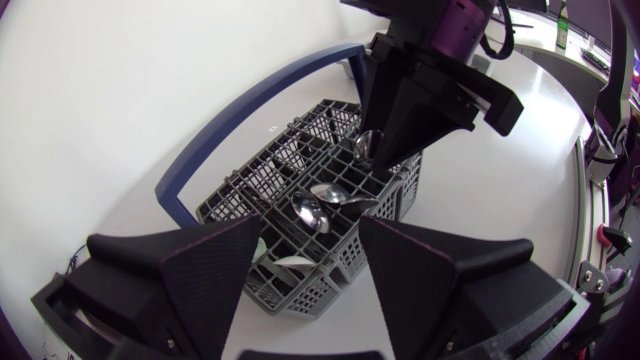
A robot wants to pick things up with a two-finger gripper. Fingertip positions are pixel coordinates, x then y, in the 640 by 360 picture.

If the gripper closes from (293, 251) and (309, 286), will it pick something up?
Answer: Yes

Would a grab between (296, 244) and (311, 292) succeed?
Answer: Yes

